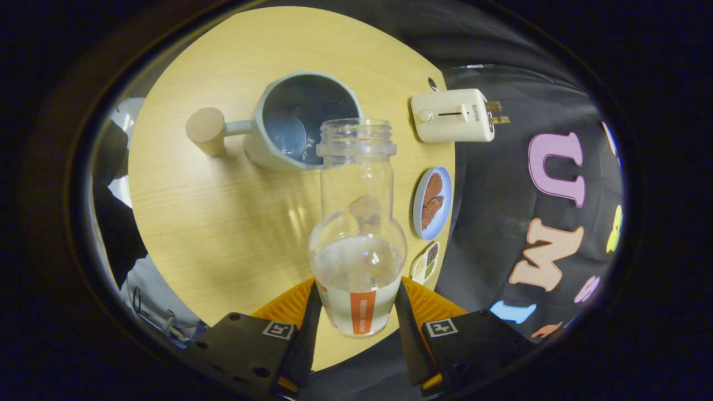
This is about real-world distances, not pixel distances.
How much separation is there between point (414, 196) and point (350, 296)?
354 millimetres

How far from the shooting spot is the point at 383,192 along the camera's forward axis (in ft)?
0.299

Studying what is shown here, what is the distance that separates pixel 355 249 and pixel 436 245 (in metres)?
0.498

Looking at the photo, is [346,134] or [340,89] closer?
[346,134]

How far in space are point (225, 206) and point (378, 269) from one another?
0.187 meters

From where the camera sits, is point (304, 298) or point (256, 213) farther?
point (256, 213)

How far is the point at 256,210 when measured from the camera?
0.635ft

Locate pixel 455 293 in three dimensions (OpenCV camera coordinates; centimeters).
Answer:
(49.6, 51.5, 75.9)

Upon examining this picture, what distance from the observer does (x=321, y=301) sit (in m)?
0.122

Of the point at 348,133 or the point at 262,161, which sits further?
the point at 262,161

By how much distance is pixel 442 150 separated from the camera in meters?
0.479

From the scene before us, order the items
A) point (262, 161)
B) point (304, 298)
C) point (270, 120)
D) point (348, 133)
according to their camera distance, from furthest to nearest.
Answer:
1. point (270, 120)
2. point (262, 161)
3. point (304, 298)
4. point (348, 133)

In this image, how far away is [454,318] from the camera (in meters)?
0.067

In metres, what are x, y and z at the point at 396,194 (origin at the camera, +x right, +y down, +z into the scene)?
(0.073, -0.032, 0.367)

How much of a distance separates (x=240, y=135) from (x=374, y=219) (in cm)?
19.3

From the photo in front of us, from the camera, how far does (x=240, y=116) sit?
6.06 inches

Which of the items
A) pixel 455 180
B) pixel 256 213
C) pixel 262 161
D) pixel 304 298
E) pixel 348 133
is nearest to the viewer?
pixel 348 133

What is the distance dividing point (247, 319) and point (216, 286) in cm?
18.5

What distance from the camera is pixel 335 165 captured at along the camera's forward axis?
0.084 m

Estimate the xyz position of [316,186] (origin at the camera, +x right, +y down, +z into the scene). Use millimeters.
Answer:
(-60, -33, 243)

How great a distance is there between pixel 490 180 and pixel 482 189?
2.39 inches

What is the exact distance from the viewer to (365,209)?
9.0 cm

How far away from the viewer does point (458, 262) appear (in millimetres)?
759
